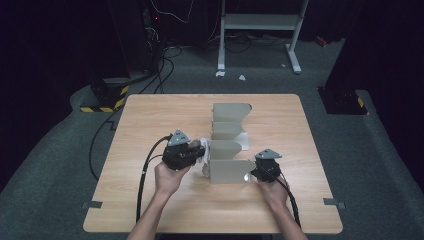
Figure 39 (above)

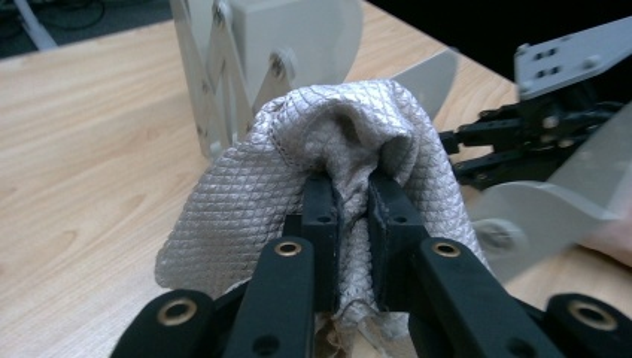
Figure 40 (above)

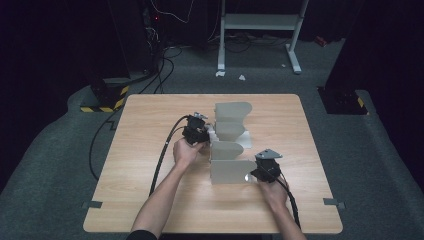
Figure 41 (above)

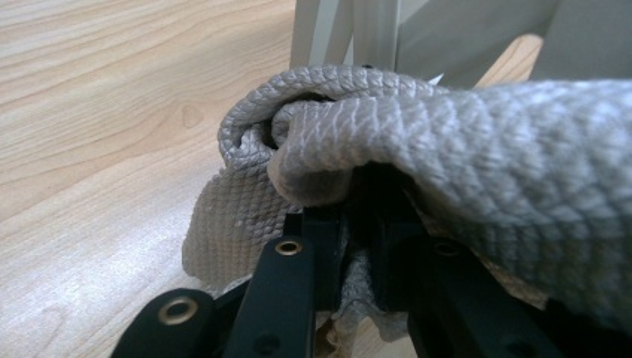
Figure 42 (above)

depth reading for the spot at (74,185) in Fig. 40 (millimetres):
251
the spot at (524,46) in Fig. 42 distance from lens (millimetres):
252
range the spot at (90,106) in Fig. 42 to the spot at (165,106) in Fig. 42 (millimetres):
38
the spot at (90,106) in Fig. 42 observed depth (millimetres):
170
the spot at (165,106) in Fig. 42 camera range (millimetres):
178
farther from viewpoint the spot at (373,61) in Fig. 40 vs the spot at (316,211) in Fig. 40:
spot at (373,61) in Fig. 40
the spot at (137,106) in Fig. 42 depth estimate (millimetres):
175
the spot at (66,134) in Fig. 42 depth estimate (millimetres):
161
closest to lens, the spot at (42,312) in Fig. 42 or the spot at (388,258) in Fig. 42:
spot at (388,258) in Fig. 42
